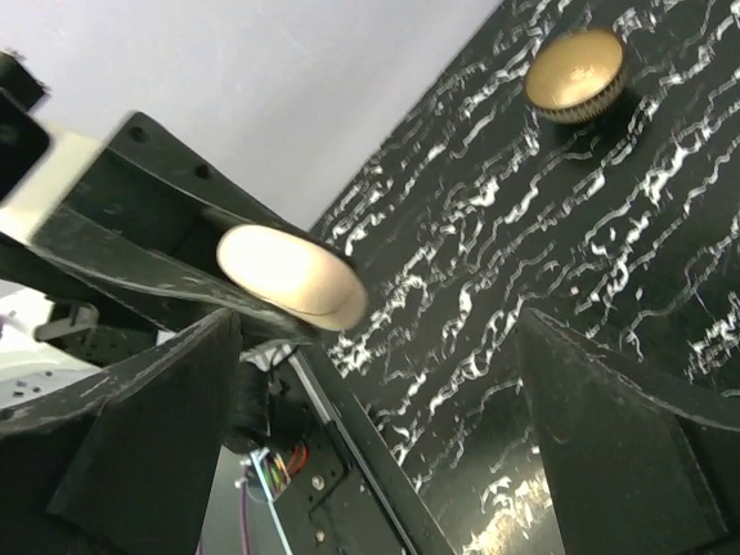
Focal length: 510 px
* **finger-to-case gap:** 4 cm.
